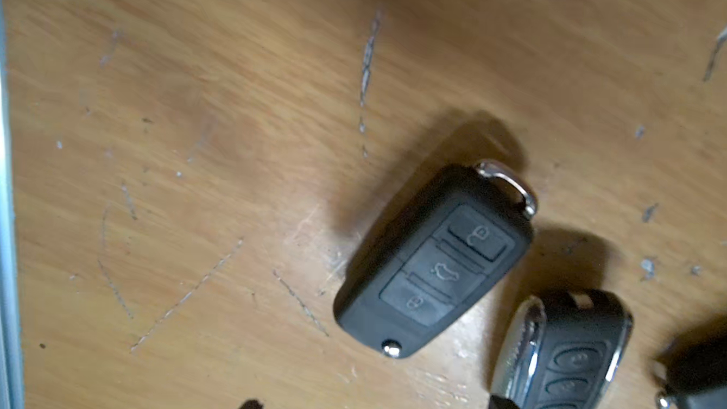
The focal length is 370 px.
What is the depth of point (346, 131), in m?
0.107
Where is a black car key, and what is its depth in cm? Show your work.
Location: (456, 238)
Edge pixels: (395, 218), (477, 300)
Size in the image = √((477 − 395)² + (300 − 218)²) = 116 px
Real size ≈ 3.4 cm
Depth = focal length × real size / size in the image = 370 × 3.4 / 116 = 10.8 cm
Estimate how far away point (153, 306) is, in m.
0.147
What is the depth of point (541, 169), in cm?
10.5
